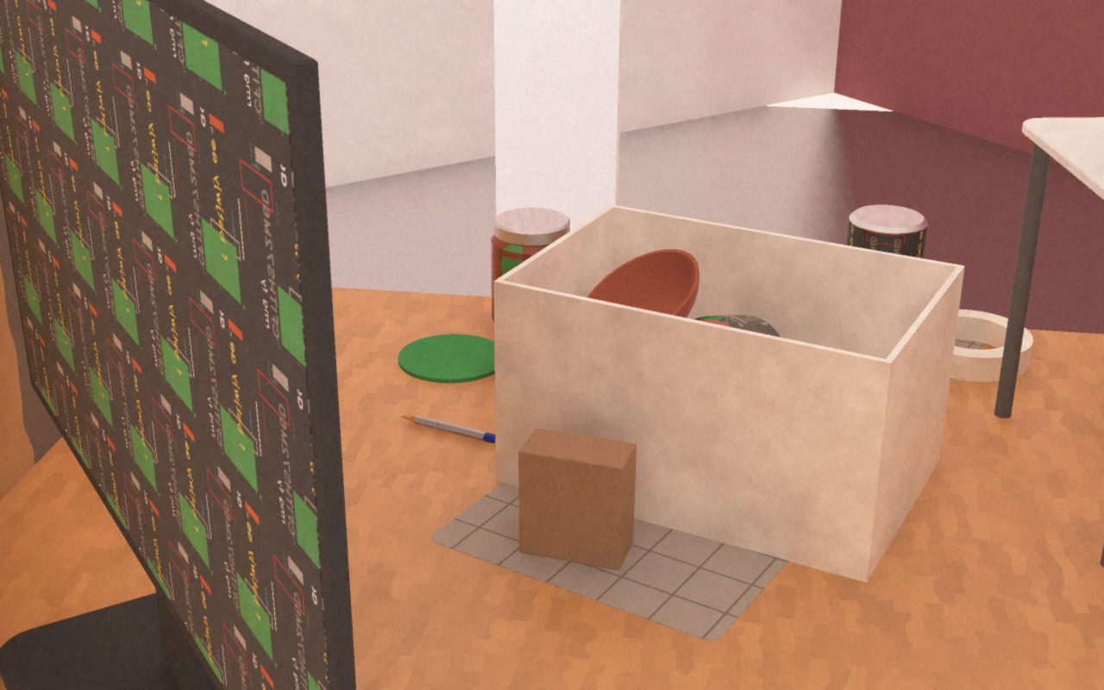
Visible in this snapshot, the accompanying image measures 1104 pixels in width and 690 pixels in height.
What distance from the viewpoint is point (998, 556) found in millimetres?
1060

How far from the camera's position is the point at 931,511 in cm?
111.8

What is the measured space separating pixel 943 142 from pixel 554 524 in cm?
453.0

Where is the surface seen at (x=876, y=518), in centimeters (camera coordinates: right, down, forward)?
(22.5, 12.1, 101.6)

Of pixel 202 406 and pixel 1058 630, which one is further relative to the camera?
pixel 1058 630

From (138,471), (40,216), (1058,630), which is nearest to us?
(138,471)

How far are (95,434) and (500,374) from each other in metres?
0.320

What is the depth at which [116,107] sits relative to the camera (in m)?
0.694

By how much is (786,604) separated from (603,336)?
228 mm

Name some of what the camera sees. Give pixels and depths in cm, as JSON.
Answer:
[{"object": "pencil", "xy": [451, 428], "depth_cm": 122.5}, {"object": "box", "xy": [576, 498], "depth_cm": 102.6}]

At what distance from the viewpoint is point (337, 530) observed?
0.554 meters

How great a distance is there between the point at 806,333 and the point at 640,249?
0.157 m

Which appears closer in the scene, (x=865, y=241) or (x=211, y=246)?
(x=211, y=246)

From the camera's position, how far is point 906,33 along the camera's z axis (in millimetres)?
5503

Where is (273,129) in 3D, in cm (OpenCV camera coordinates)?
(-9.7, -7.5, 50.8)

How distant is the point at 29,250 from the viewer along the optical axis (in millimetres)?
978

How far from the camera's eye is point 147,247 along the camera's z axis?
27.51 inches

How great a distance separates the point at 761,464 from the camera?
3.392ft
